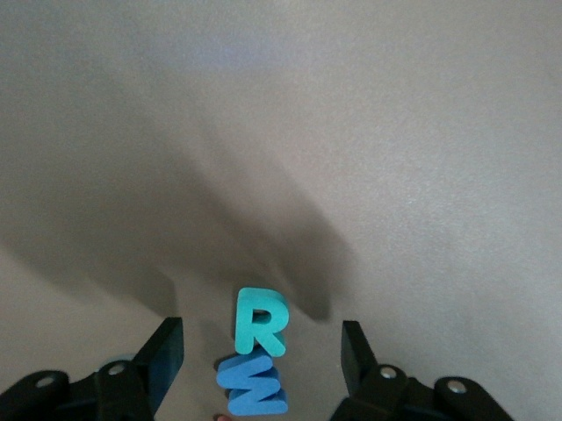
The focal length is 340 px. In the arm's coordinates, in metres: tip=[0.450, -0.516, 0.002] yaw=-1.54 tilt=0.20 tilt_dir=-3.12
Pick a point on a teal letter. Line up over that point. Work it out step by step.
Teal letter: pixel (262, 310)
Where the gripper would land: (262, 342)
Error right in the image ≈ 0.000 m
Error up in the image ≈ 0.014 m
Image right, in the arm's axes = (cos(yaw), sin(yaw)) = (cos(-1.54), sin(-1.54)) = (0.031, -1.000)
Image up, in the arm's axes = (-sin(yaw), cos(yaw)) = (1.000, 0.031)
Move = error right * image right + error up * image up = 0.000 * (0.031, -1.000) + 0.014 * (1.000, 0.031) = (0.014, 0.000) m
Target = tip + move = (0.450, -0.516) + (0.014, 0.000) = (0.464, -0.516) m
Distance to move = sqrt(0.014^2 + 0.000^2) = 0.014 m
Lined up before moving (within 0.02 m)? 0.014 < 0.02, so yes
